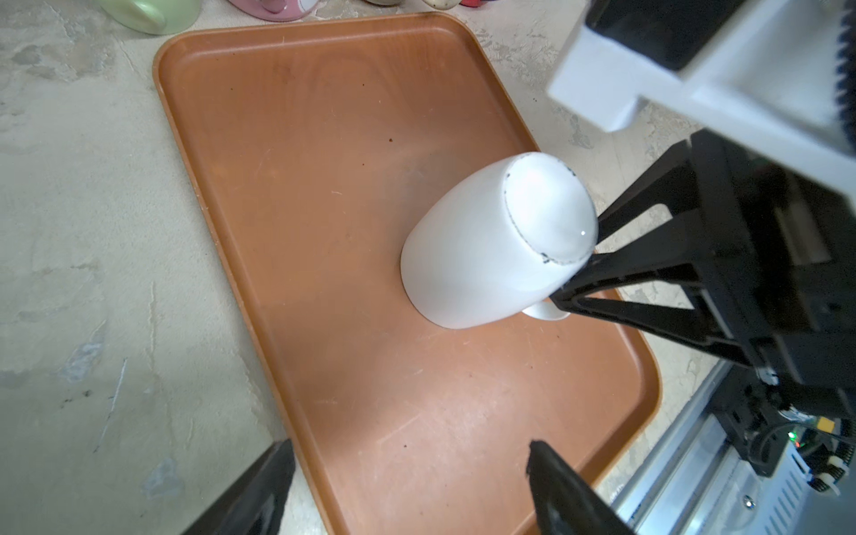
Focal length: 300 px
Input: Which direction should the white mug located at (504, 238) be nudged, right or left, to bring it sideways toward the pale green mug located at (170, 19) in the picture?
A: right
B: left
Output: B: left
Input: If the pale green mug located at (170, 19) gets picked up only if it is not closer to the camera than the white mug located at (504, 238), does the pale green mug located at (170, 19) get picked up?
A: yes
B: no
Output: A: yes
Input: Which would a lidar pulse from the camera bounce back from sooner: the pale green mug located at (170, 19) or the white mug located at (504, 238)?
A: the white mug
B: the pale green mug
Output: A: the white mug
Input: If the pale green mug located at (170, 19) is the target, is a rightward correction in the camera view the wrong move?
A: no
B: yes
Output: B: yes
